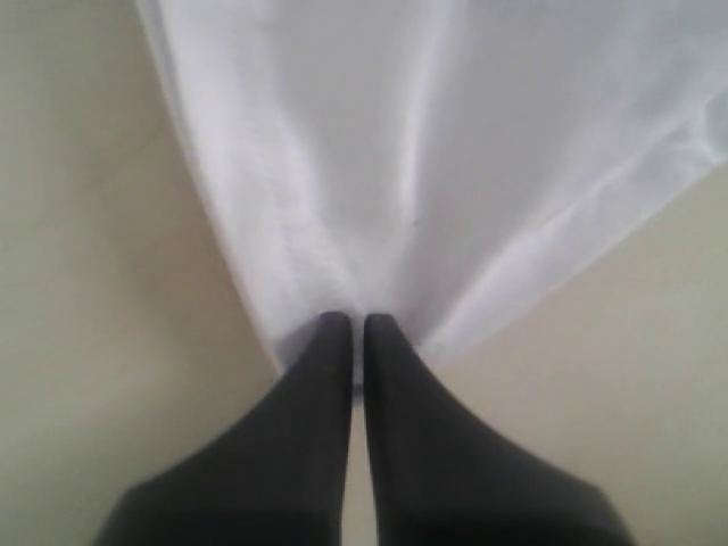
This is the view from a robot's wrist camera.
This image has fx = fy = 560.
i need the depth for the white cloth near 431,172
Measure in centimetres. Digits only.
13.0
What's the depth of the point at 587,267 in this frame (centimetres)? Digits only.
14.8
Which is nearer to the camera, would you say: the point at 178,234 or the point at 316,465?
point at 316,465
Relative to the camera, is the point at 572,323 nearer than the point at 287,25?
No
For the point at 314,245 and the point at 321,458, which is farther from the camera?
point at 314,245
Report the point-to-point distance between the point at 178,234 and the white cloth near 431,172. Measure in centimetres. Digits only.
5.8
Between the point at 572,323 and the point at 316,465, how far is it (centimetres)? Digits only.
10.6
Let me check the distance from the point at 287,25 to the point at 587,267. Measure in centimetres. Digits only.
9.6
